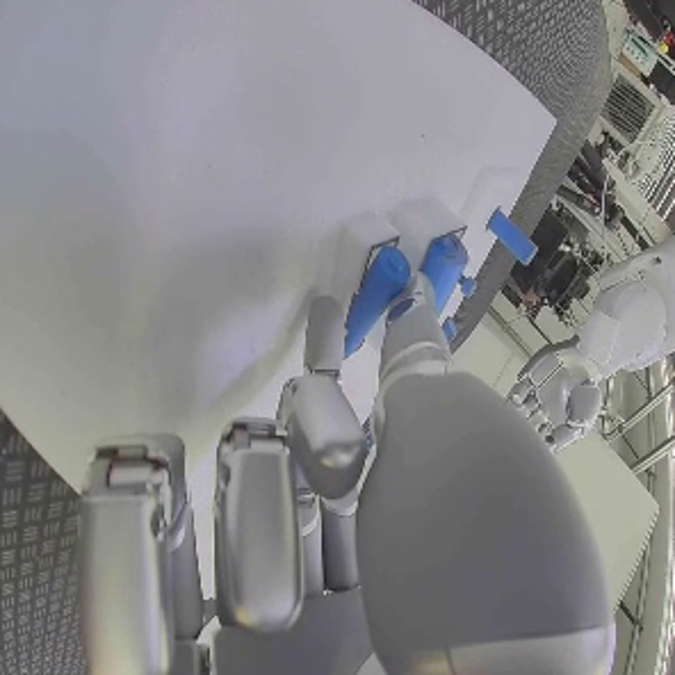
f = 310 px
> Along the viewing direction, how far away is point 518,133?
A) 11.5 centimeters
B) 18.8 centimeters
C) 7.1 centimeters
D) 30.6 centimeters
B)
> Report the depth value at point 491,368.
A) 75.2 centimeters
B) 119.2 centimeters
B)
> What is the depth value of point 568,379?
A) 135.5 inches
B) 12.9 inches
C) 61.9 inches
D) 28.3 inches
B)
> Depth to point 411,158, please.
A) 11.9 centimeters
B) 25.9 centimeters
A)
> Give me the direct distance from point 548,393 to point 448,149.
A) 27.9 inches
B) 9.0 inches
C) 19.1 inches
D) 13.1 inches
D)
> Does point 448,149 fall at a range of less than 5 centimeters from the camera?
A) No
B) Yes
A)
